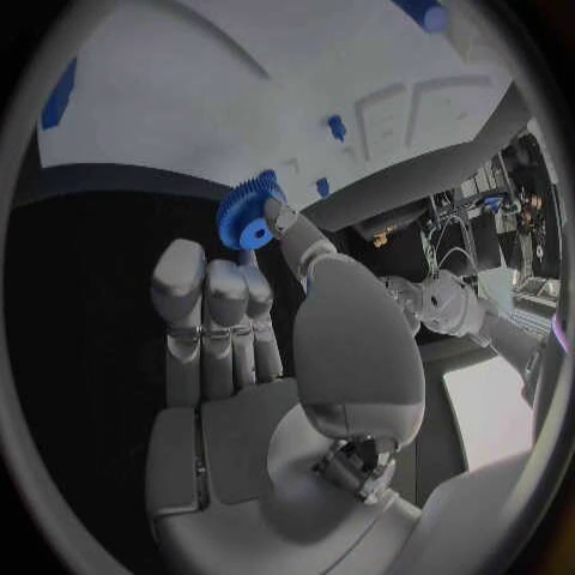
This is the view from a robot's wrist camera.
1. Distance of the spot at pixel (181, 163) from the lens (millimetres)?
Approx. 118 mm.
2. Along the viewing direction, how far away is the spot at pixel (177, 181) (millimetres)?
Approx. 141 mm.
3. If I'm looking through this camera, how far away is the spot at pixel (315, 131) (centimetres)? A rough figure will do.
Approx. 13 cm.
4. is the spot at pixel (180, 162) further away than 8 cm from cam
Yes.
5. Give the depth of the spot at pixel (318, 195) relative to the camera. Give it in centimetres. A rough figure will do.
Approx. 29 cm.
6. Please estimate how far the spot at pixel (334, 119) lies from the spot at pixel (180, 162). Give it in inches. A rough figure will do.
Approx. 6 in.
